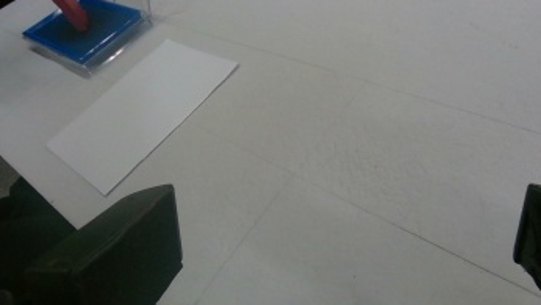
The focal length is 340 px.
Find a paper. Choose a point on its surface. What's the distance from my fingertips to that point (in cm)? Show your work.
Where the fingertips would meet: at (342, 194), depth ≈ 11.2 cm
Paper: at (149, 102), depth ≈ 29.4 cm
Forward = object depth - fingertip depth = 29.4 - 11.2 = 18.2 cm
Right of the fingertips ≈ -15.3 cm
Down from the fingertips ≈ -6.9 cm
Total distance = √(forward² + right² + down²) = √(18.2² + (-15.3)² + (-6.9)²) = 24.8 cm
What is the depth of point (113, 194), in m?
0.24
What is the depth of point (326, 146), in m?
0.23
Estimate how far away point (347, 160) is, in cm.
21.8
